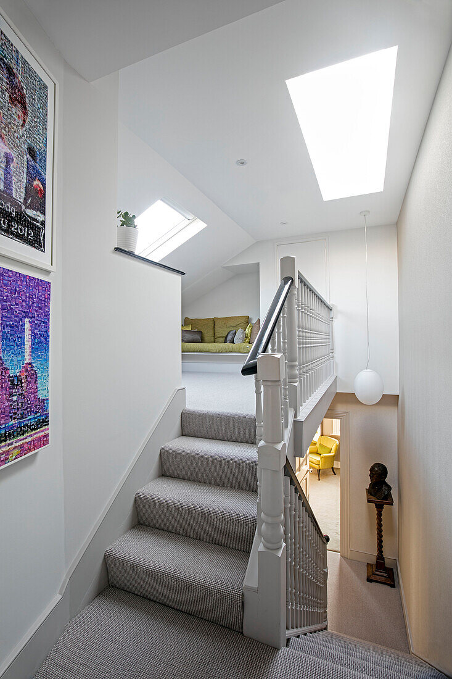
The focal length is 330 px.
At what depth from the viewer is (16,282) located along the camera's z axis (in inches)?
46.0

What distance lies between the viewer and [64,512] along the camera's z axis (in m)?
1.45

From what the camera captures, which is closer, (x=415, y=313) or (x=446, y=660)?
(x=446, y=660)

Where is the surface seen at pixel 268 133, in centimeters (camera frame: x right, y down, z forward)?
(31, -153, 245)

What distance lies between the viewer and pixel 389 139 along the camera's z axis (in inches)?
98.5

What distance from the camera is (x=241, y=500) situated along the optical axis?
1.84m

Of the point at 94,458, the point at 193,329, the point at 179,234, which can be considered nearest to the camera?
the point at 94,458

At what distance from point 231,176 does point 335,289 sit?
2.15m

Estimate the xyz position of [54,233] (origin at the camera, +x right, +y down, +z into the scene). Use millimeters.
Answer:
(-705, -435, 1362)

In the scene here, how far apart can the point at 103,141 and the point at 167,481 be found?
199cm

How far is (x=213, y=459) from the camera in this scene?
6.76 feet

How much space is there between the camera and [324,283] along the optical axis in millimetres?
4543

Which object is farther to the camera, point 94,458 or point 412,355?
point 412,355

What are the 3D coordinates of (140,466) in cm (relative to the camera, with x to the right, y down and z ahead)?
(-51, 76, 200)

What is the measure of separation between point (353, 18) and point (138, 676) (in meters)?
2.94

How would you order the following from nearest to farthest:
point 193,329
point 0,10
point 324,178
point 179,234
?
1. point 0,10
2. point 324,178
3. point 179,234
4. point 193,329

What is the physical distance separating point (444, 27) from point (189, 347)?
428 centimetres

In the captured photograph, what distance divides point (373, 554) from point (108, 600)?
3.92 meters

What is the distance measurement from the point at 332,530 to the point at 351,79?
229 inches

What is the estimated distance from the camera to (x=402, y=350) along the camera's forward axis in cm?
358

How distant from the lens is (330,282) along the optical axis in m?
4.51

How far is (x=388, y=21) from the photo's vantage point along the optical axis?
1.60m

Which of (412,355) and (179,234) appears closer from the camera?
(412,355)
